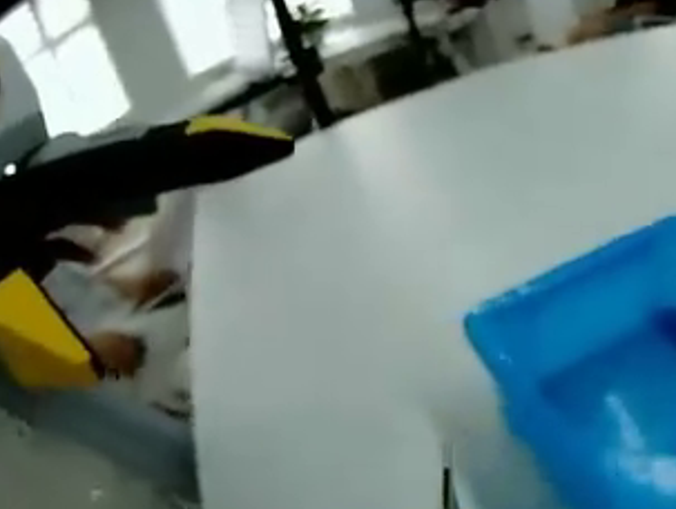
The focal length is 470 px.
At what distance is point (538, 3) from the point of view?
3260mm

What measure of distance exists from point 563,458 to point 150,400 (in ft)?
2.458

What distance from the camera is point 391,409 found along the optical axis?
22.4cm

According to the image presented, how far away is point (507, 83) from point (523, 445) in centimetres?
60.2

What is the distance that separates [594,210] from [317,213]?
0.259 metres

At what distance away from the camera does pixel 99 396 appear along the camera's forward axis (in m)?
0.235

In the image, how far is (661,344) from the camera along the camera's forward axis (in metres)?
0.182

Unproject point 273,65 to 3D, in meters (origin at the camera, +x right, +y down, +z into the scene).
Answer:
(-0.116, -0.306, 0.729)

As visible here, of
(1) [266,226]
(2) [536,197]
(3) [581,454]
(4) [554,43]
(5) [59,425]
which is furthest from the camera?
(4) [554,43]

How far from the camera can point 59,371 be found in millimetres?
108

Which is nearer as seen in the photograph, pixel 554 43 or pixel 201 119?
pixel 201 119

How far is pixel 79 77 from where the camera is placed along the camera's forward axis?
3.497 m

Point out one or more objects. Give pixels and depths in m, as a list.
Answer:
- container (616, 320): 0.192 m

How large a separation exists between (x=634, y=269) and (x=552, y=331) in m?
0.050

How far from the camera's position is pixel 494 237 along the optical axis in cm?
31.6

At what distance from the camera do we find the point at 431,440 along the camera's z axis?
200 mm

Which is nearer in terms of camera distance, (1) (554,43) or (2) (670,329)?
(2) (670,329)

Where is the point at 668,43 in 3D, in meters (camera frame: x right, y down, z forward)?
(0.574, -0.412, 0.649)
